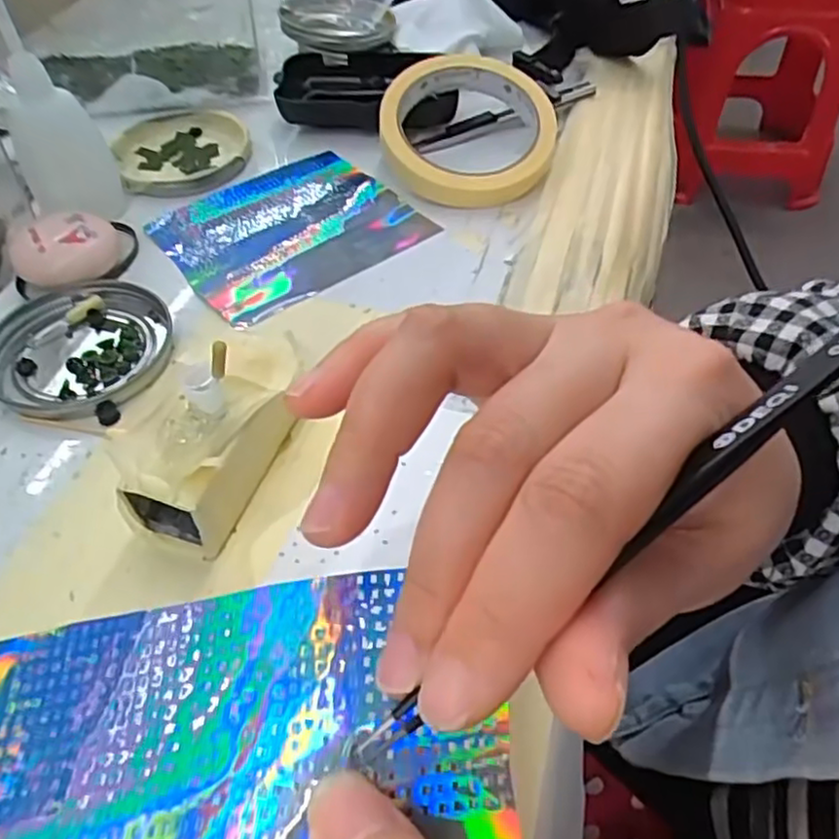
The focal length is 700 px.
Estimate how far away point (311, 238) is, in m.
0.369
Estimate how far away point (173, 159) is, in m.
0.410
